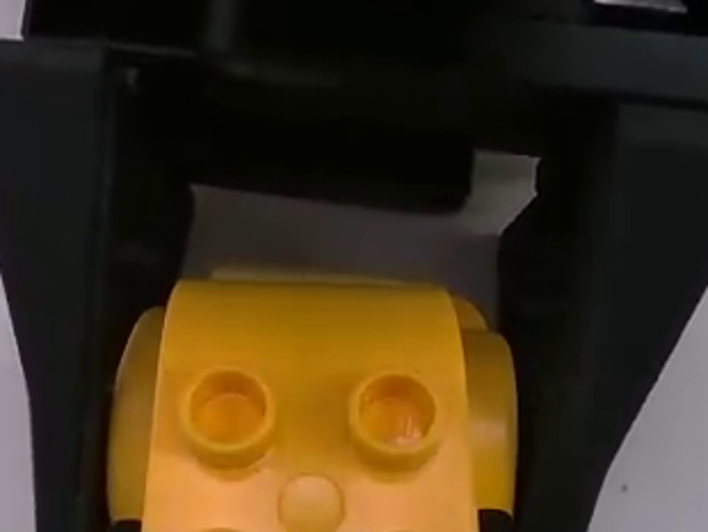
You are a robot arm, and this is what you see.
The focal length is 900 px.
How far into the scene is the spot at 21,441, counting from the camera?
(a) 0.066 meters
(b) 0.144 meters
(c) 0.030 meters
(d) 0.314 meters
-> b
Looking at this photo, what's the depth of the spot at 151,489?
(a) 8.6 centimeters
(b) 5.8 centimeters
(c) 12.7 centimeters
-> a
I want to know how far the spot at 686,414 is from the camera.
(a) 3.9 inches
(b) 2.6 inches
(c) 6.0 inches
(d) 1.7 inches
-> c
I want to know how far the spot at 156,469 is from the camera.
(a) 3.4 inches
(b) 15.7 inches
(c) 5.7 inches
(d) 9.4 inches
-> a
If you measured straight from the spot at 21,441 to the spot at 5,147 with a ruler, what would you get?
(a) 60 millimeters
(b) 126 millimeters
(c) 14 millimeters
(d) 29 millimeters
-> a
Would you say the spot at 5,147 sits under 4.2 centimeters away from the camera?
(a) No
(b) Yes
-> a
